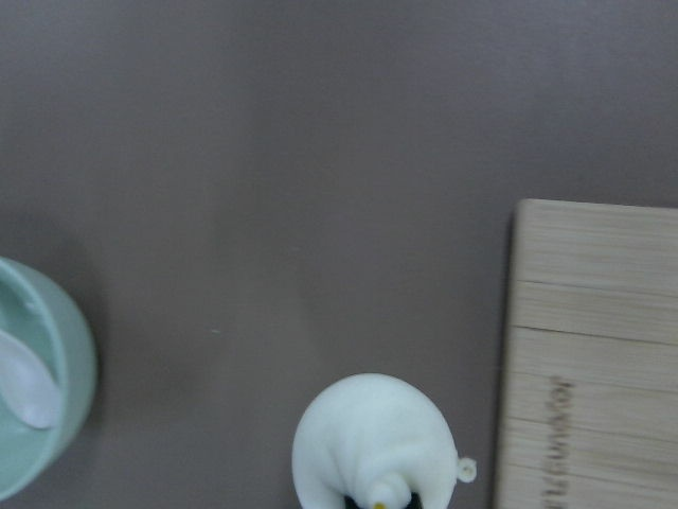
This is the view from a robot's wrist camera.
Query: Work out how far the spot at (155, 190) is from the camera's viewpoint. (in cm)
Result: Depth: 29.9 cm.
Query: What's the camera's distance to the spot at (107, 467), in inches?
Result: Roughly 11.8 in.
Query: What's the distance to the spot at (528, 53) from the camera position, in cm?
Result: That's 26.2 cm.
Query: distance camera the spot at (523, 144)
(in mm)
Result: The spot at (523, 144) sits about 261 mm away.
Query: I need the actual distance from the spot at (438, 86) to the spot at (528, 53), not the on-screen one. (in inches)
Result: It's about 2.0 in.
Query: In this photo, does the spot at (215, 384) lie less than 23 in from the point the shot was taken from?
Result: yes
